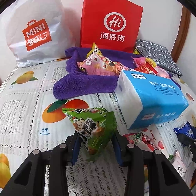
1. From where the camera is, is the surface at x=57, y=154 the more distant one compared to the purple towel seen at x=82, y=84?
No
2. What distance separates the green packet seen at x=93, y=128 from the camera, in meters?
0.079 m
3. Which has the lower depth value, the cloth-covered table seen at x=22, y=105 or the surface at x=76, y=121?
The surface at x=76, y=121
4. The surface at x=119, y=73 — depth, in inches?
6.4 in
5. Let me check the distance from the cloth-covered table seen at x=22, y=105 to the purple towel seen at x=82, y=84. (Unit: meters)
0.129 m
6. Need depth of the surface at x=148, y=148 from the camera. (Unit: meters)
0.094 m
